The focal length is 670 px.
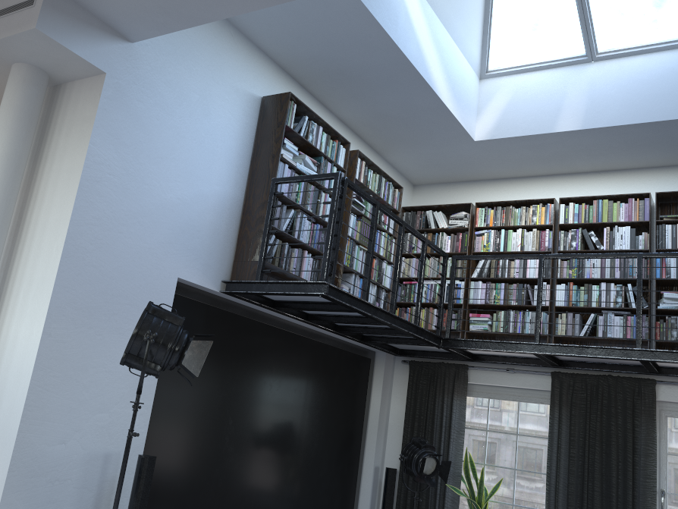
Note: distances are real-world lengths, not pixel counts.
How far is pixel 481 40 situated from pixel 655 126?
1.82 meters

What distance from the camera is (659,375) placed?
6387mm

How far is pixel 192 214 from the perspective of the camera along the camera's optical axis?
4.91 metres

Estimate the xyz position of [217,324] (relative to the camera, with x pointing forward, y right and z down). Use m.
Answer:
(5.31, -0.96, 0.55)

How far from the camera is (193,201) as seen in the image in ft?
16.1

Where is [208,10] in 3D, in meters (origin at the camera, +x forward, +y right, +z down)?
(3.97, -0.78, -1.46)

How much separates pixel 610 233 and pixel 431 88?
238cm

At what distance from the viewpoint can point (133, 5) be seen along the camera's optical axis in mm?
4012

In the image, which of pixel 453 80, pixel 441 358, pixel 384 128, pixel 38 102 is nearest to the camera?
pixel 38 102

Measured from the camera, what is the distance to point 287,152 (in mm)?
5464

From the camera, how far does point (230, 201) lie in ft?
17.3

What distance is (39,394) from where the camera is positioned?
3.81 meters

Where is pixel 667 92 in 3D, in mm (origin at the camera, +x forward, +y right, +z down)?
(6022, 2918, -1436)

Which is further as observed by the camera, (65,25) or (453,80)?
(453,80)

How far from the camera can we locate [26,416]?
12.3 feet

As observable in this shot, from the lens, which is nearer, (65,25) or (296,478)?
(65,25)

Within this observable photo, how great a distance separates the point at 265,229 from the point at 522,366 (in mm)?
3390

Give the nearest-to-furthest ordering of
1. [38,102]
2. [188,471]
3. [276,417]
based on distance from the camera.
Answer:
[38,102]
[188,471]
[276,417]

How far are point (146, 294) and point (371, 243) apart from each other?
1805mm

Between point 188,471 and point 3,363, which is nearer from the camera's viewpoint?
point 3,363

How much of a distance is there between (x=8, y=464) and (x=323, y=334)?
344 cm

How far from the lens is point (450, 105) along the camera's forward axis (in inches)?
248

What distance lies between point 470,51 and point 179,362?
450cm
